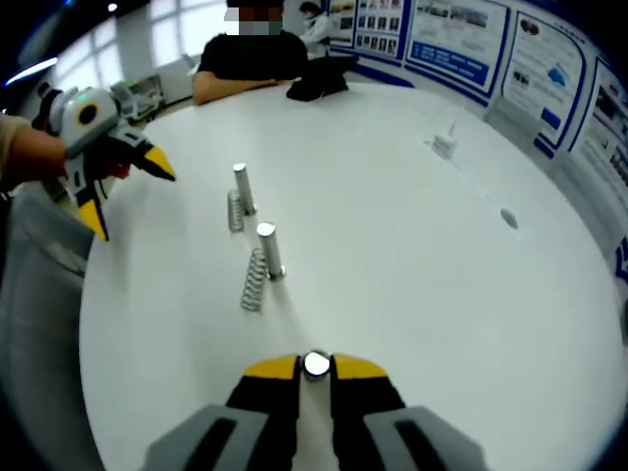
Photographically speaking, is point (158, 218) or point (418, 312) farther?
point (158, 218)

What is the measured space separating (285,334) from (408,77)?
2953 mm

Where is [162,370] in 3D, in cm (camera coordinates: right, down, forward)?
(-12.2, 10.5, 12.5)

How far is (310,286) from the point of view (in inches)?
7.14

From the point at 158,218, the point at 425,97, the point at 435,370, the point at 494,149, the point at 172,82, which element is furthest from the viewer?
the point at 172,82

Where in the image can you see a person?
(254, 55)

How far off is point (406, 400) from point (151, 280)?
24.6 centimetres

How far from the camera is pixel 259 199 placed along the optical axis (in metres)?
0.246

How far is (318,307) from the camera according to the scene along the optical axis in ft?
0.557

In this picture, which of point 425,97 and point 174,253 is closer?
point 174,253

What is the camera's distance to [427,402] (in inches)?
4.64

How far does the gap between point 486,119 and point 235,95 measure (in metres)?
1.743

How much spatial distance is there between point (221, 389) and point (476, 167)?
504mm

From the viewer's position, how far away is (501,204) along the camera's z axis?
0.276m

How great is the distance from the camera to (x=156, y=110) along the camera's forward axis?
1807 millimetres

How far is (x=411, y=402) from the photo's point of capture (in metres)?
0.119

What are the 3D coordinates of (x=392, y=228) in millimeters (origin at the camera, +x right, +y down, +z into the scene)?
(82, -8, 225)

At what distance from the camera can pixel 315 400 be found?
12.4 centimetres
